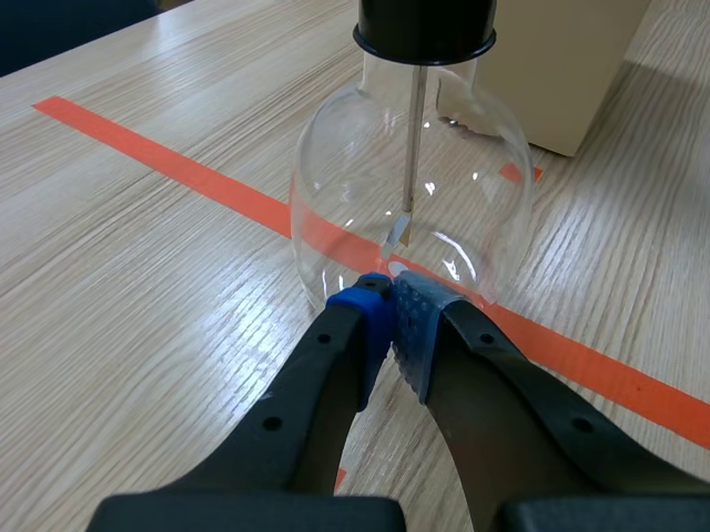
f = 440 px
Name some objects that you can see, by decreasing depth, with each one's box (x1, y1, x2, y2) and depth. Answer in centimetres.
1. cardboard box: [439, 0, 650, 155], 24.5 cm
2. orange tape strip: [34, 96, 710, 449], 17.0 cm

